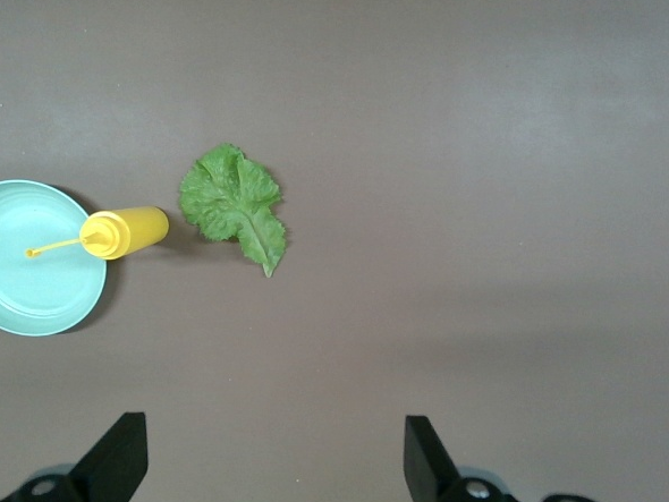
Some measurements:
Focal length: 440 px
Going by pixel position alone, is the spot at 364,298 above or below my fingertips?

Above.

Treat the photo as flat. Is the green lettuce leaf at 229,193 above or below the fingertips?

Above.

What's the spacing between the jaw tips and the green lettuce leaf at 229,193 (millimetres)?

Approximately 419 mm.

